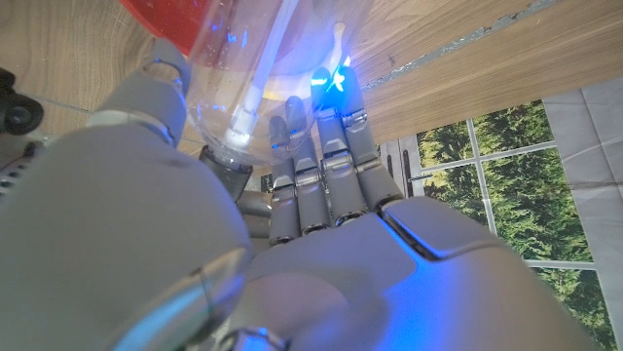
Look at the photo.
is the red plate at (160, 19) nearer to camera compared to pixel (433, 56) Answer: yes
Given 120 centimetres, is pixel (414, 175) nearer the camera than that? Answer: yes
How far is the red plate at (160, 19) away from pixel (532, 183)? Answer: 629 millimetres
